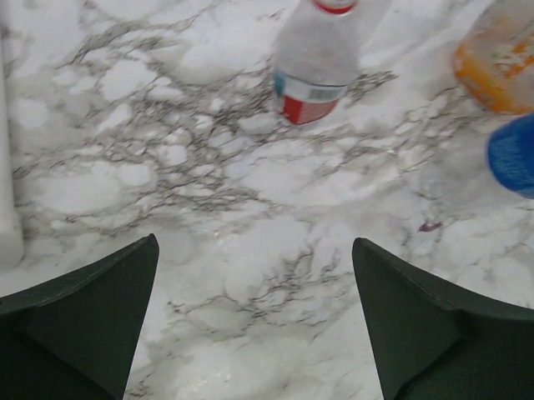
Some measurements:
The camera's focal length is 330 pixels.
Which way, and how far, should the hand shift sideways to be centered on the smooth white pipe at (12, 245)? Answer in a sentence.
The side offset from the fingertips to the smooth white pipe at (12, 245) works out to 22.2 cm left.

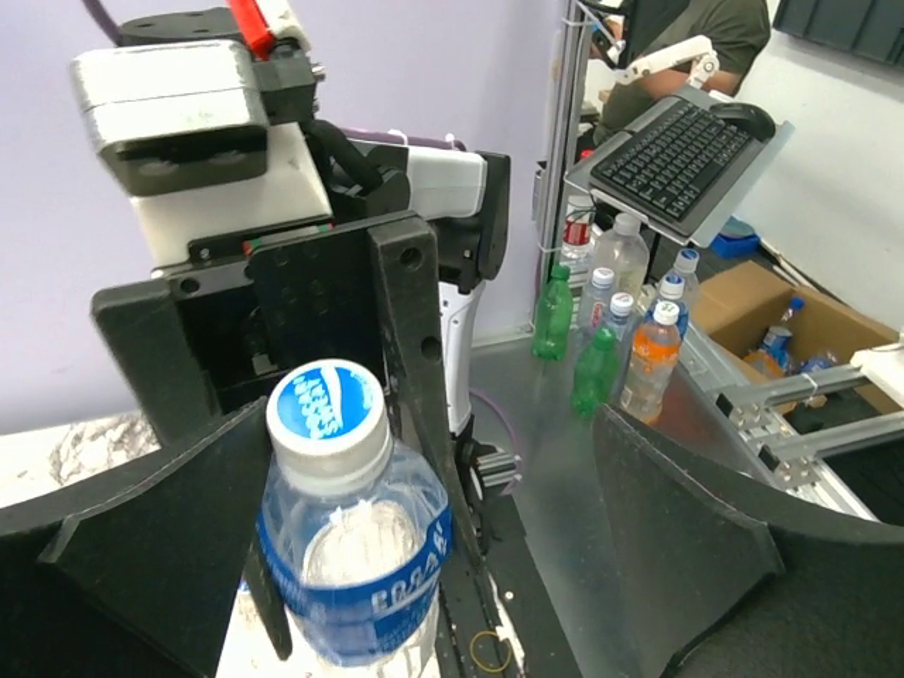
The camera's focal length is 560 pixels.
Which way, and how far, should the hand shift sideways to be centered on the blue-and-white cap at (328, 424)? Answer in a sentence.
The side offset from the fingertips to the blue-and-white cap at (328, 424) works out to 2.5 cm left.

